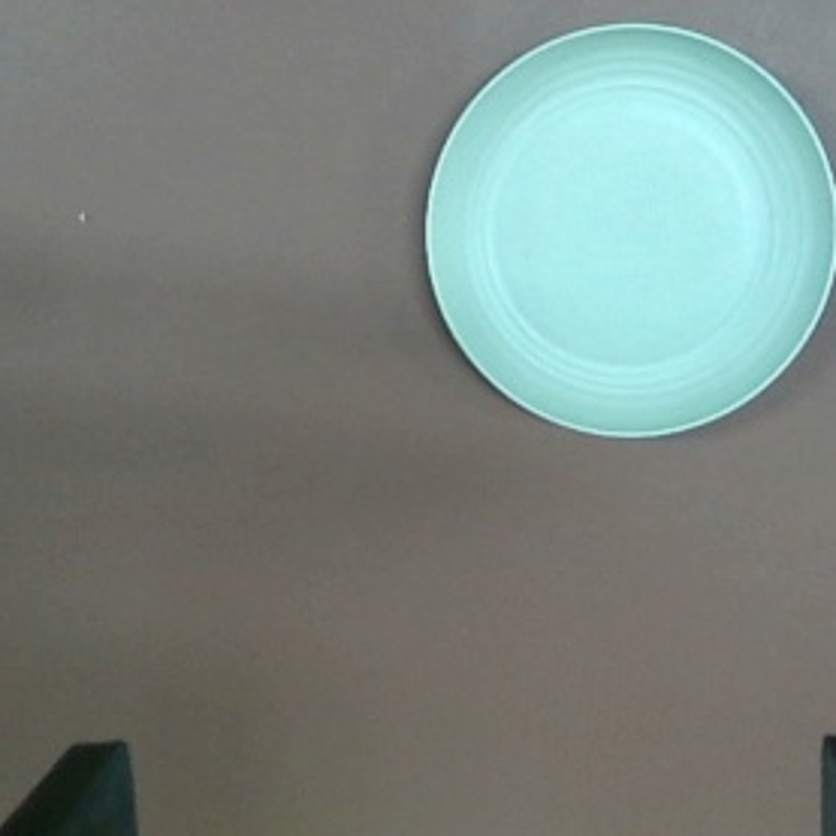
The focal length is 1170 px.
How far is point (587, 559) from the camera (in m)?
0.685
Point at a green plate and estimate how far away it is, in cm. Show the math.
Position in the image: (632, 233)
Opposite edges: (632, 25), (632, 436)
Apparent size = 436 − 25 = 411 px
Physical size ≈ 22.3 cm
Distance from the camera = focal length × physical size ÷ apparent size = 1170 × 22.3 ÷ 411 = 63.5 cm
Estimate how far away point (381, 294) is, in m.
0.666
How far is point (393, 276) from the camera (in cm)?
66.5
